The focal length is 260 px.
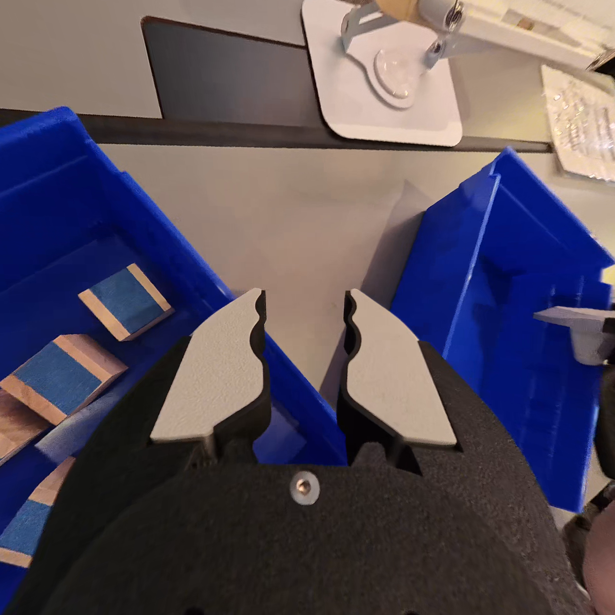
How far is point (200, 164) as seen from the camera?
23.7 centimetres

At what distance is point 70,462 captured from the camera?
177 mm

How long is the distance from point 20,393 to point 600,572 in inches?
24.65

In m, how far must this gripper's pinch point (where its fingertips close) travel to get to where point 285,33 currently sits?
0.323

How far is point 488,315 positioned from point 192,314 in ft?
1.250

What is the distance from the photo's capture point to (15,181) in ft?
0.412

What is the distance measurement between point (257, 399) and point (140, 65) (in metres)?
0.311

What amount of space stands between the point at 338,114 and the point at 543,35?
0.177 meters

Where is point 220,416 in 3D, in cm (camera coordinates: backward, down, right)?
(-6.6, 2.8, -2.2)

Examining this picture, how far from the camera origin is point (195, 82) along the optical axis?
0.242 meters

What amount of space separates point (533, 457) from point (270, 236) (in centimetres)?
36.5

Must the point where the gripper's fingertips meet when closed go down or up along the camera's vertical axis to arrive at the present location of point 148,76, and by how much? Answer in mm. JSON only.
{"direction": "up", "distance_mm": 195}

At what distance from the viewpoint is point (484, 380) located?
350 mm

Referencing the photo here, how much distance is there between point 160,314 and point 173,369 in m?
0.118

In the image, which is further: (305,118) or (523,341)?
(523,341)

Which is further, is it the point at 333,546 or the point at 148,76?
the point at 148,76

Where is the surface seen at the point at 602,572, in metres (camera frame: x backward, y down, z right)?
(-0.320, 0.329, 0.366)

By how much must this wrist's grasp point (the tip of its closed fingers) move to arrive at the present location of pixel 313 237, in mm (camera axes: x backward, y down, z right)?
(-130, -66, 7)

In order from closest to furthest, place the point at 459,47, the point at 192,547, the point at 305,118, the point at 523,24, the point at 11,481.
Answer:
the point at 192,547 < the point at 11,481 < the point at 523,24 < the point at 305,118 < the point at 459,47

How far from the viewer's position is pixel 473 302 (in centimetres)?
35.5

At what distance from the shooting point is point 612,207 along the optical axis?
52.8cm

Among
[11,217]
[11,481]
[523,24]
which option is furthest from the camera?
[523,24]

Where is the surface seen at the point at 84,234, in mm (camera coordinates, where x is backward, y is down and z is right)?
(-188, -53, -163)

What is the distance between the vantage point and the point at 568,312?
0.900 ft

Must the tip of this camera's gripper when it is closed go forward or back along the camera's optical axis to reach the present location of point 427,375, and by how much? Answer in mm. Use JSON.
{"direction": "back", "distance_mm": 65}

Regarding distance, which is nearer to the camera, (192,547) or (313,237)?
(192,547)

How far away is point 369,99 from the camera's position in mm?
312
